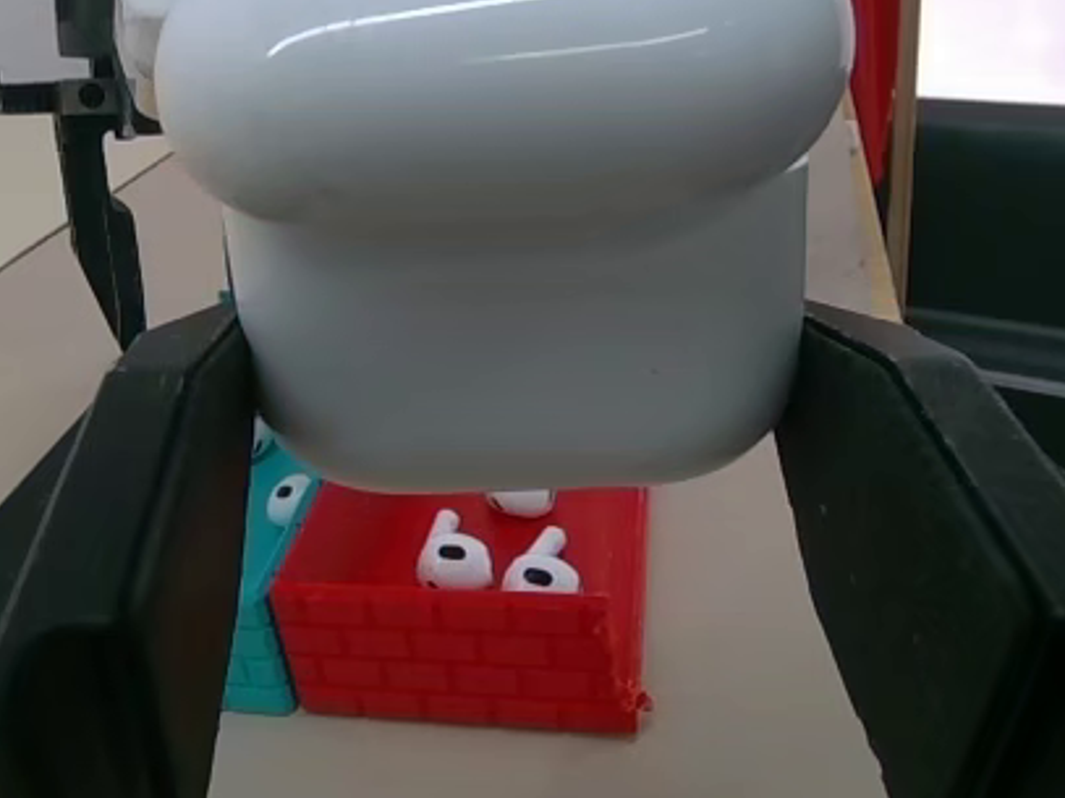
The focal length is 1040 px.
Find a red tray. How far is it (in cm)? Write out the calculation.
Location: (385, 644)
Endpoints: (273, 606), (642, 612)
Size in the image = sqrt((642 - 273)^2 + (612 - 606)^2) = 369 px
True size: about 7.6 cm
Depth = focal length * true size / size in the image = 1040 * 7.6 / 369 = 21.4 cm
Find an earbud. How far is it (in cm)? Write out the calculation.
Location: (453, 563)
Endpoints: (422, 549), (488, 549)
Size in the image = 488 - 422 = 66 px
True size: about 1.5 cm
Depth = focal length * true size / size in the image = 1040 * 1.5 / 66 = 23.6 cm
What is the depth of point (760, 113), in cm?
7.3
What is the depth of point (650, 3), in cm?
7.2
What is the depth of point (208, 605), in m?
0.076
